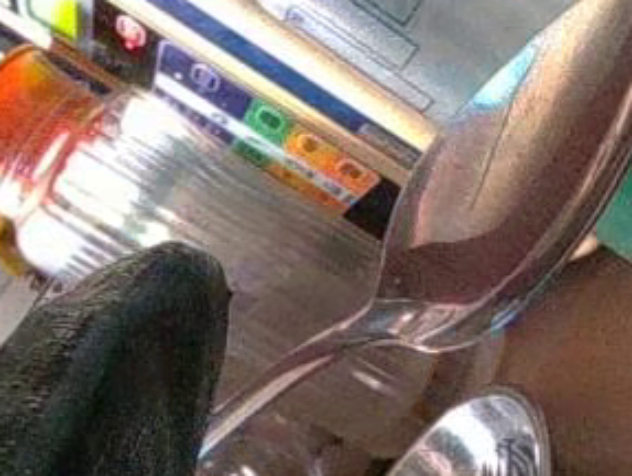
(1) From where the camera stands, is the point at [371, 71] or the spoon at [511, 175] closer? Tell me briefly.
Solution: The spoon at [511, 175], it seems.
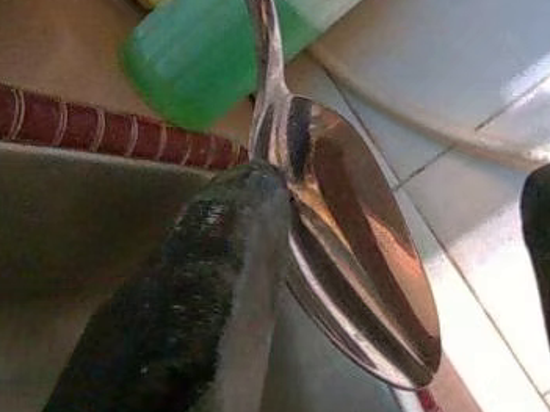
(2) From where the camera stands, is the point at [171, 246] or the point at [405, 195] closer? Tell me briefly.
Solution: The point at [171, 246], it seems.
